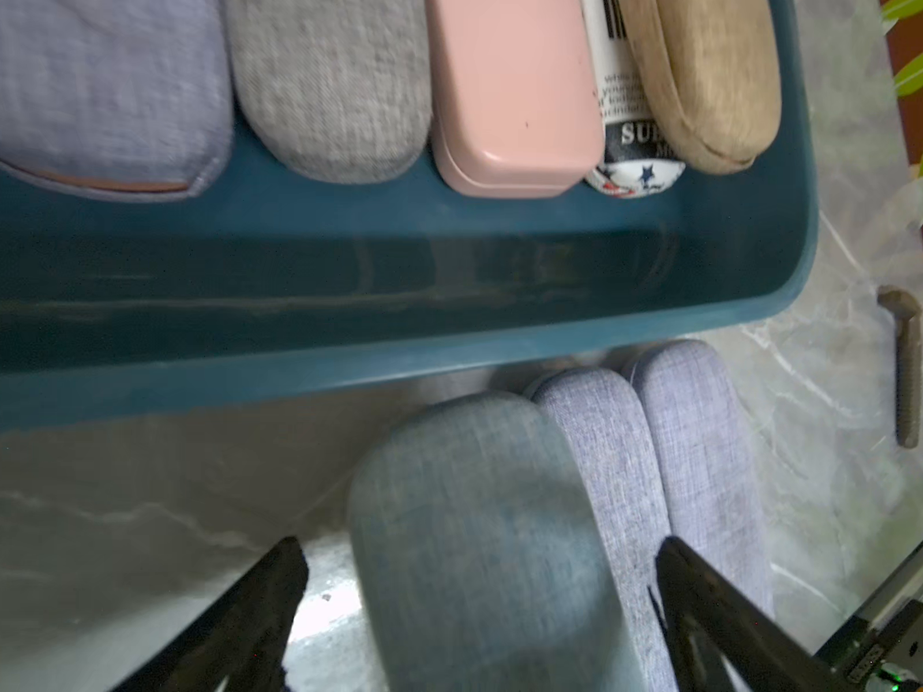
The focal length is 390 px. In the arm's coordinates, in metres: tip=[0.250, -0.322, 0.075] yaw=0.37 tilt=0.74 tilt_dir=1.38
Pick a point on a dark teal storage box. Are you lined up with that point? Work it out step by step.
Dark teal storage box: at (287, 284)
Going straight down, the gripper lands at: (478, 561)
Error right in the picture ≈ -0.046 m
Error up in the picture ≈ 0.074 m
Picture right, in the arm's axes = (cos(yaw), sin(yaw)) = (cos(0.37), sin(0.37)) = (0.932, 0.362)
Picture up, in the arm's axes = (-sin(yaw), cos(yaw)) = (-0.362, 0.932)
Move = error right × picture right + error up × picture up = -0.046 × (0.932, 0.362) + 0.074 × (-0.362, 0.932) = (-0.070, 0.052) m
Goal = tip + move = (0.250, -0.322) + (-0.070, 0.052) = (0.180, -0.270) m
Length of the move = √((-0.070)² + 0.052²) = 0.087 m
Lined up (within 0.02 m)? 0.087 ≥ 0.02, so no
